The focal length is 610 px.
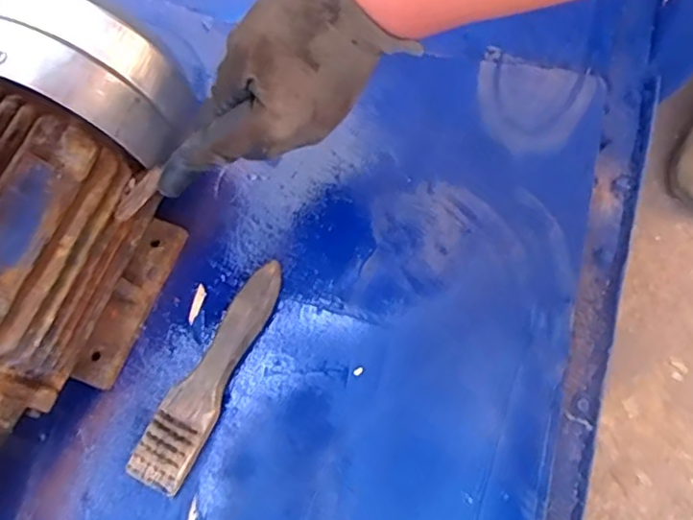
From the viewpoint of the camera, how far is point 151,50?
16.03 inches

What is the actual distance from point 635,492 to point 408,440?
35.3 cm

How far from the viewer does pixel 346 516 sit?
44.3 cm

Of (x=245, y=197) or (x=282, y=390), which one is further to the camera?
(x=245, y=197)

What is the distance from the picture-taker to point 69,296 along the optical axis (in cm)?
39.3

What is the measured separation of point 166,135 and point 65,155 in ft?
0.221

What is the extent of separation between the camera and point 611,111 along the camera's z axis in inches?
21.70

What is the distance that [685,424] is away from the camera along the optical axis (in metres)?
0.692

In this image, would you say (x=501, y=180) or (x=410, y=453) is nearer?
(x=410, y=453)

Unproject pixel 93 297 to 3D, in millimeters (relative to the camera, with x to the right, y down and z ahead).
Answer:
(-175, 26, 424)

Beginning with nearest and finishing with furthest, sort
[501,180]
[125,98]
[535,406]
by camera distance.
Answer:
[125,98]
[535,406]
[501,180]

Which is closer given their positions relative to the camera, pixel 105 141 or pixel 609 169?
pixel 105 141

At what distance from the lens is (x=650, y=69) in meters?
0.576

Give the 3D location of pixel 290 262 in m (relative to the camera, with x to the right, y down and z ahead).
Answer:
(-0.046, 0.002, 0.504)

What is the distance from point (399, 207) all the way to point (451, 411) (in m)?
0.171

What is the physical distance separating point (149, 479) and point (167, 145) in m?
0.239

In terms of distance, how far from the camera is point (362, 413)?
46.5 centimetres

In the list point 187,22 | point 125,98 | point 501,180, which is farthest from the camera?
point 187,22

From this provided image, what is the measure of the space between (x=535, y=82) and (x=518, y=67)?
22 millimetres

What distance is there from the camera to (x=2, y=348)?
14.06 inches

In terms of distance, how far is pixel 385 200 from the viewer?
51.8 cm

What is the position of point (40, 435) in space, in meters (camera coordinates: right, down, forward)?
(-0.235, 0.135, 0.470)

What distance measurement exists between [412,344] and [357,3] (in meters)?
0.251
